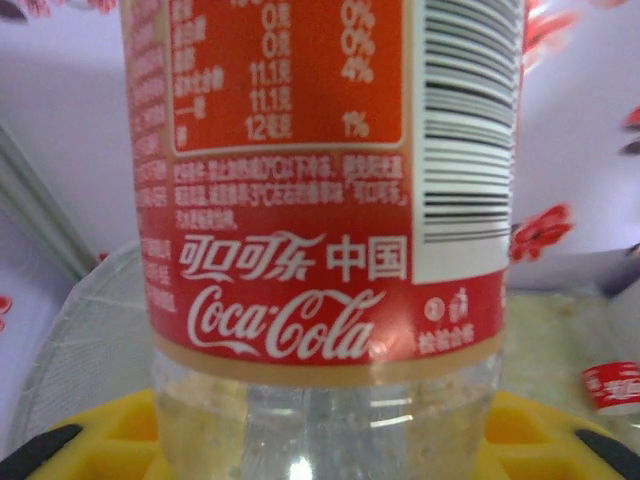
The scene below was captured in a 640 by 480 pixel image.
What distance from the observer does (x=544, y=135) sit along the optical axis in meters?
0.381

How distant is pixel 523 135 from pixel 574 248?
0.755ft

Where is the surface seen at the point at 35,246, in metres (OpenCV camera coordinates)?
(-0.347, 0.008, 0.474)

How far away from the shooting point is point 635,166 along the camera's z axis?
0.410 meters

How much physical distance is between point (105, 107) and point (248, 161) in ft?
1.246

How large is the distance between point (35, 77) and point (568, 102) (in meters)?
0.473

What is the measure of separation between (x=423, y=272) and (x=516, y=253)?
0.543 m

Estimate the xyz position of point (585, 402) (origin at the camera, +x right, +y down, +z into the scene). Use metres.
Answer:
(0.335, 0.205, 0.490)

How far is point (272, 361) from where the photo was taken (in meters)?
0.053

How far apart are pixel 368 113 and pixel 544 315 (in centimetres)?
61.3

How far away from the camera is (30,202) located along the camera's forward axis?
43.4 cm

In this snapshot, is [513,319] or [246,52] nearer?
[246,52]

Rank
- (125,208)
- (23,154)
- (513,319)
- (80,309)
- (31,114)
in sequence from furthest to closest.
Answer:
1. (513,319)
2. (125,208)
3. (23,154)
4. (31,114)
5. (80,309)

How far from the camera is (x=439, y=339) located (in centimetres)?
5.8

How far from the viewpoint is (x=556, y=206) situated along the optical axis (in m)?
0.461

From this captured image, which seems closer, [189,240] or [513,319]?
[189,240]

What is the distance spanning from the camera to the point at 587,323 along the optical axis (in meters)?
0.556

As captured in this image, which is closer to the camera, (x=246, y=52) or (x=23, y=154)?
(x=246, y=52)

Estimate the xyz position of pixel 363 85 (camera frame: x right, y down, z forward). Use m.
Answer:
(0.006, -0.020, 0.051)

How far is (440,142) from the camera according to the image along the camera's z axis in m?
0.056

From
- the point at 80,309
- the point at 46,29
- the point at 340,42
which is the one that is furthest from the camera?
the point at 46,29

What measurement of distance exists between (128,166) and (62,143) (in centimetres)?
6.4

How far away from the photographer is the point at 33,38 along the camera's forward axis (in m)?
0.312
